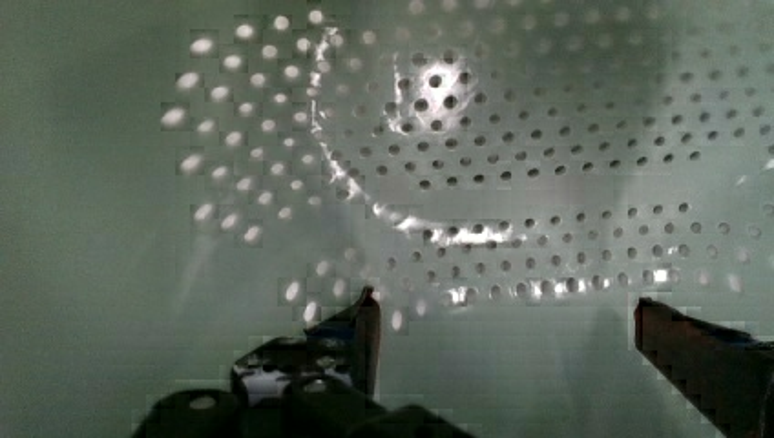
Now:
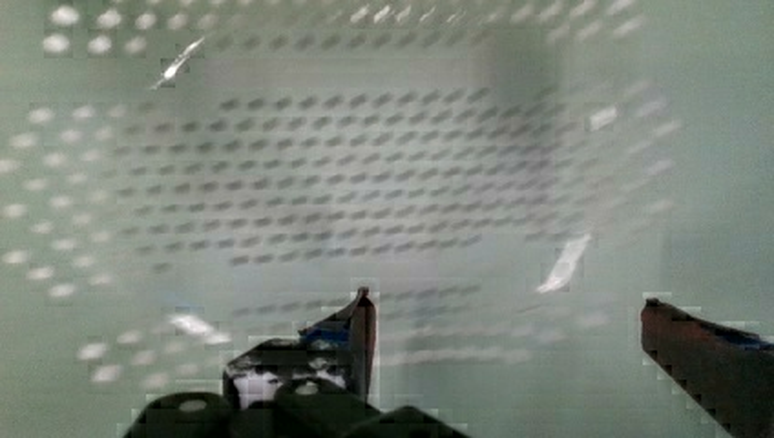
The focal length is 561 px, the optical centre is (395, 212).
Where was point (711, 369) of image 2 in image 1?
on the gripper
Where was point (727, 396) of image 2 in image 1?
on the gripper
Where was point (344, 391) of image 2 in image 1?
on the gripper
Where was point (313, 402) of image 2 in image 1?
on the gripper
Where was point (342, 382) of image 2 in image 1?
on the gripper
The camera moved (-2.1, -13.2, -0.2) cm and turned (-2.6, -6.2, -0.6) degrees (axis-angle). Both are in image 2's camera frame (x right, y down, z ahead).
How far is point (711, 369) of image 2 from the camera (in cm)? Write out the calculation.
Match in image 1: it moves with the camera, so can't triangulate
Estimated depth ≈ 13.6 cm
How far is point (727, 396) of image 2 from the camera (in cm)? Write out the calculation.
Match in image 1: it moves with the camera, so can't triangulate
Estimated depth ≈ 12.9 cm
